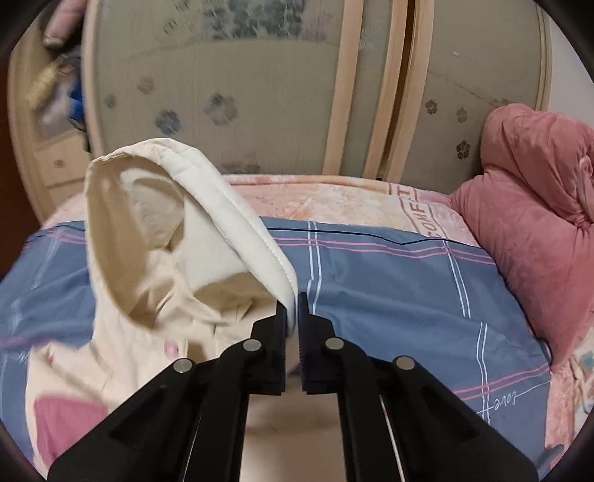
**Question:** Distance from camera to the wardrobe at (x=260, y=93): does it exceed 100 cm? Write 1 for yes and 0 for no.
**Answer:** 0

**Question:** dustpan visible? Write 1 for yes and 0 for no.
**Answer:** 0

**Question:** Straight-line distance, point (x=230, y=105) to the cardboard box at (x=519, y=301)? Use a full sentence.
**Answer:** I don't see the cardboard box anywhere in the frame.

